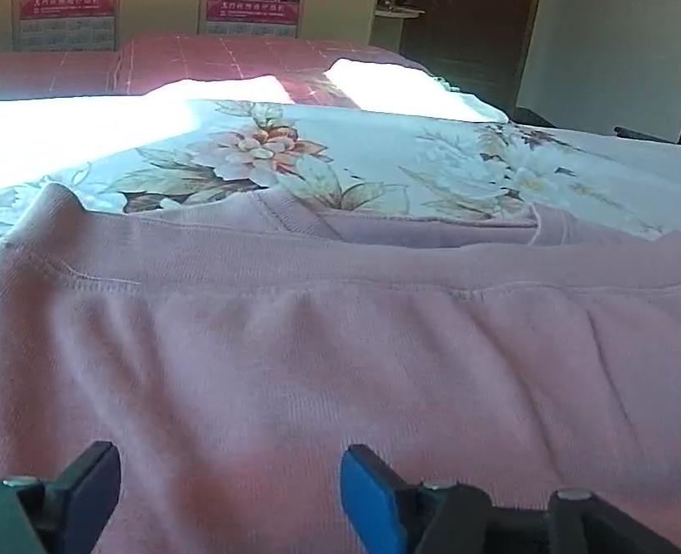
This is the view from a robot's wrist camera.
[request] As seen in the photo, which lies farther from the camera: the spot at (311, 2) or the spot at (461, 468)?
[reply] My answer is the spot at (311, 2).
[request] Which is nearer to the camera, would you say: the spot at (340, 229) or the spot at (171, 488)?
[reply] The spot at (171, 488) is the nearer one.
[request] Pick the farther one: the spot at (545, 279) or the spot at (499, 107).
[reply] The more distant is the spot at (499, 107).
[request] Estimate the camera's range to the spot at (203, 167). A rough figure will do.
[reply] Estimated at 38 cm.
